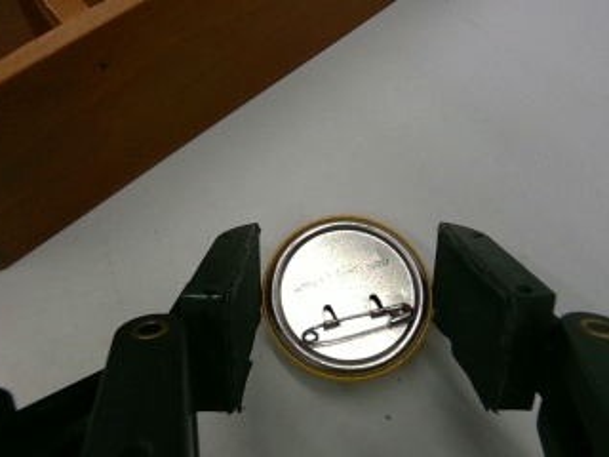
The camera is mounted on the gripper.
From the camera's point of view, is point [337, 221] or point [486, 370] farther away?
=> Point [337, 221].
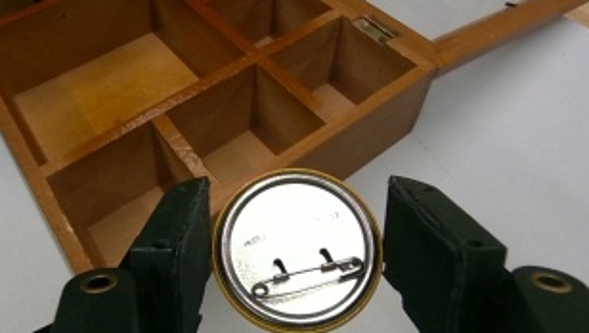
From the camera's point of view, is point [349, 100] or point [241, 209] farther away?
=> Point [349, 100].
